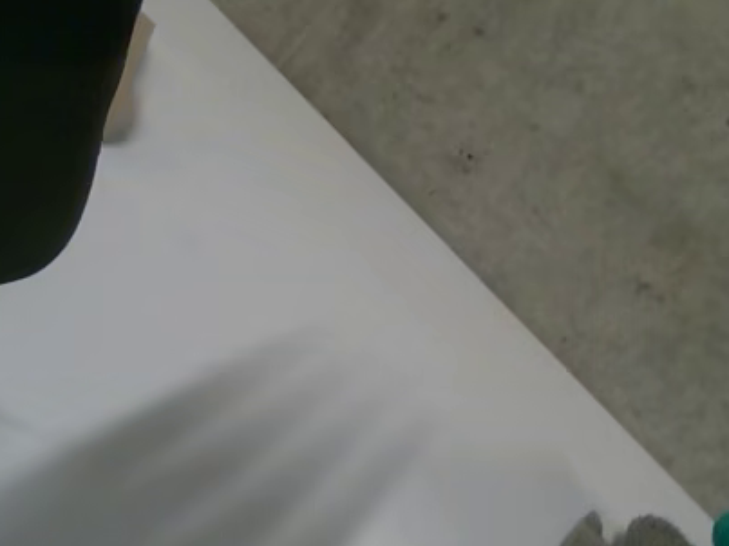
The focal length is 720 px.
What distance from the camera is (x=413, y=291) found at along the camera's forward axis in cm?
54.6

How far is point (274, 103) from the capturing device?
25.33 inches

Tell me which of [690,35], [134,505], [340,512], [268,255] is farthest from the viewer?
[690,35]

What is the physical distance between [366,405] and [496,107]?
1.217 feet

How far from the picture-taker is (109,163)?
1.276 feet

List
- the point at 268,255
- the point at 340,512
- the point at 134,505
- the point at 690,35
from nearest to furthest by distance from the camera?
the point at 134,505 < the point at 340,512 < the point at 268,255 < the point at 690,35

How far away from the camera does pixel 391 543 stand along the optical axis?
32.3cm

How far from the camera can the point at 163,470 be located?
27.1 centimetres

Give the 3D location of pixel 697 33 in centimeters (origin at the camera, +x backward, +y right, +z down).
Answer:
(-57.5, 28.7, -20.7)

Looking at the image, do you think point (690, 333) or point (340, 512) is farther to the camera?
point (690, 333)

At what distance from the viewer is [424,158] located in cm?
69.2

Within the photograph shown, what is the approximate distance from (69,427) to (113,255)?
10.1 cm

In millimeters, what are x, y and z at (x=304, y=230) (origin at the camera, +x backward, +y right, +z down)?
(-494, -40, -30)

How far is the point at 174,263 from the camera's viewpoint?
366 mm

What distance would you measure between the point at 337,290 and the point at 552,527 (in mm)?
195

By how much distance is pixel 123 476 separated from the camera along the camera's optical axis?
258mm

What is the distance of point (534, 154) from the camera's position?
64.9cm

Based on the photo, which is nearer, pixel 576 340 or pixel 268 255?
pixel 268 255

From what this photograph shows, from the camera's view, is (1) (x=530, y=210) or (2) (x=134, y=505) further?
(1) (x=530, y=210)

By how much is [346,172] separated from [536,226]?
18.5 centimetres

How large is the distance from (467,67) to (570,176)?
142mm

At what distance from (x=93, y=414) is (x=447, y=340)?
29.9 centimetres

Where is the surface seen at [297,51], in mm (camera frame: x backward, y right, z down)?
(-724, -68, -226)
